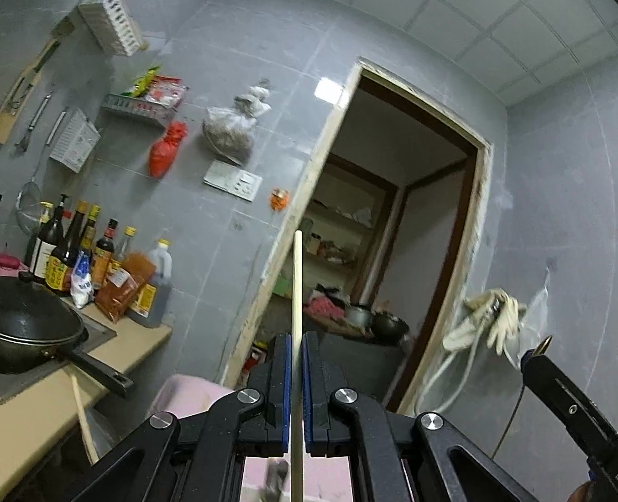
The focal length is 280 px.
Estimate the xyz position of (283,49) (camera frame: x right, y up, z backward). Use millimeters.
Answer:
(-88, 802, -901)

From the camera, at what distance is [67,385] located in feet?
0.875

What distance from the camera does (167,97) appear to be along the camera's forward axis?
721 mm

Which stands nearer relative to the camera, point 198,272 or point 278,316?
point 198,272

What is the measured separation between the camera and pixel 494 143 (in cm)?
109.3

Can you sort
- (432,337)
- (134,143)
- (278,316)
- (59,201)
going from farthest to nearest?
(278,316)
(432,337)
(134,143)
(59,201)

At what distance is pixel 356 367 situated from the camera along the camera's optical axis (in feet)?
4.212

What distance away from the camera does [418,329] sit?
1.349m

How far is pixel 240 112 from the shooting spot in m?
0.783

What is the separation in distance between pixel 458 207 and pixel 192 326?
121.0 cm

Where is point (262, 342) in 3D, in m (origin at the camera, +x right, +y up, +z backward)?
(-0.337, -0.663, -1.941)

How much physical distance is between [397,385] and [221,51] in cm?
155.3

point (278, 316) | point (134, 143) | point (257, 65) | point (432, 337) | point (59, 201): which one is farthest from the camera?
point (278, 316)

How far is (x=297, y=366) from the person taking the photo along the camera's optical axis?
4.30 inches

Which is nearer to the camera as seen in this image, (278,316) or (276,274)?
(276,274)

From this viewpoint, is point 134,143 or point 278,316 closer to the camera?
point 134,143

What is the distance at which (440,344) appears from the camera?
3.154 feet

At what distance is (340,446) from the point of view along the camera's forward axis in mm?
64

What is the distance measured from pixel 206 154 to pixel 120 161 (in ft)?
1.013

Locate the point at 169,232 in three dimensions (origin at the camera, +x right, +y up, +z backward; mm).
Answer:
(-429, 64, -791)

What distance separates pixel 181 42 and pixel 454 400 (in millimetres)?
1799

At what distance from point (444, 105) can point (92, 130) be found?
4.500 feet

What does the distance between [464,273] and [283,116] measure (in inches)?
36.04
